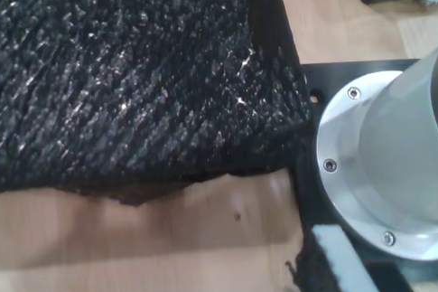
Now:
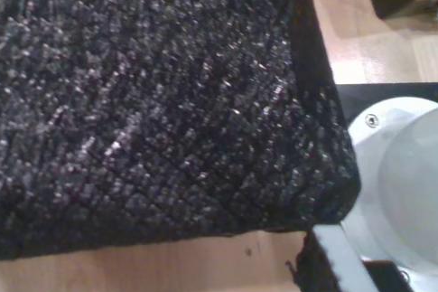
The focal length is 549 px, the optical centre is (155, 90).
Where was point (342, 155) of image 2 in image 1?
[297, 104]
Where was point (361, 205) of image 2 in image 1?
[343, 174]
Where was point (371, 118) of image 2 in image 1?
[353, 91]
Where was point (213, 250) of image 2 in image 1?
[205, 215]
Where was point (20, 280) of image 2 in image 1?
[28, 237]
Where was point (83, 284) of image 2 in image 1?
[84, 242]
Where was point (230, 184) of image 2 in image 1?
[190, 127]
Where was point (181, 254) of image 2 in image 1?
[174, 217]
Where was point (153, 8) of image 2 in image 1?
out of view
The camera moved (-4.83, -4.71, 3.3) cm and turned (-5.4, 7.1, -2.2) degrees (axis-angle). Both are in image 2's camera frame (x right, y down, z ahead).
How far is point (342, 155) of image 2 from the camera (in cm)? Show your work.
In image 1: (297, 104)
Lens distortion: small
Without the rotation = (297, 104) rotated by (5.4, -7.1, 2.2) degrees = (227, 56)
Parallax in x = 227 - 342 = -115 px
Pixels from centre = 227 - 155 = 72 px
Depth = (focal length · move right - pixels from centre · move ahead) / parallax = (549 · (-4.83) - 72 · 3.3) / (-115) = (-2651.67 - 237.6) / (-115) = -2889.27 / (-115) = 25.1 cm
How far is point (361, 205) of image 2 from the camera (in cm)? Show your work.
In image 1: (343, 174)
Lens distortion: small
Without the rotation = (343, 174) rotated by (5.4, -7.1, 2.2) degrees = (266, 125)
Parallax in x = 266 - 361 = -95 px
Pixels from centre = 266 - 155 = 111 px
Depth = (focal length · move right - pixels from centre · move ahead) / parallax = (549 · (-4.83) - 111 · 3.3) / (-95) = (-2651.67 - 366.3) / (-95) = -3017.97 / (-95) = 31.8 cm
